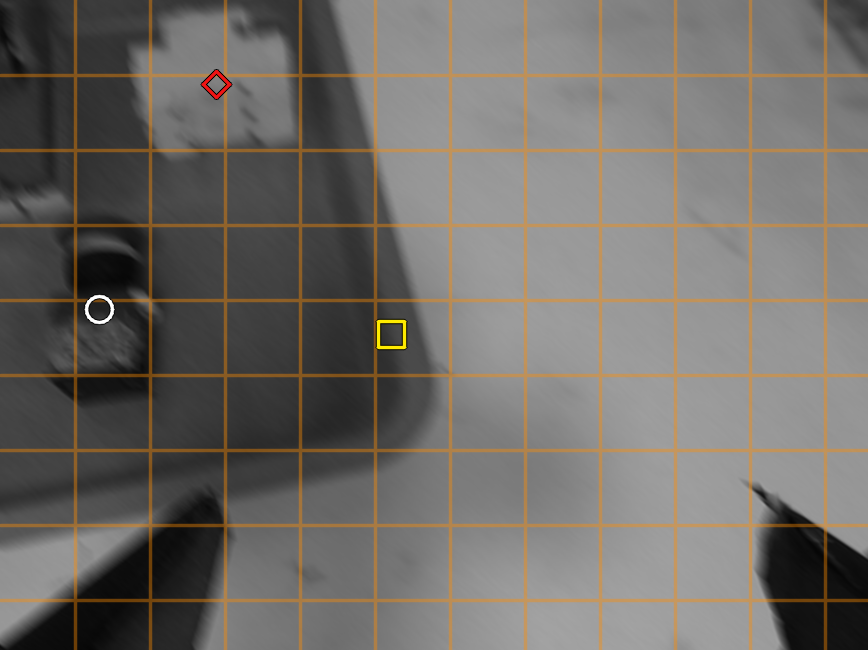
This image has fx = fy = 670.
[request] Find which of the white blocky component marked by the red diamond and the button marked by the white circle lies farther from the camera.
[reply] The white blocky component
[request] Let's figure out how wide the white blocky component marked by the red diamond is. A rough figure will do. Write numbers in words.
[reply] Seventy-five millimetres
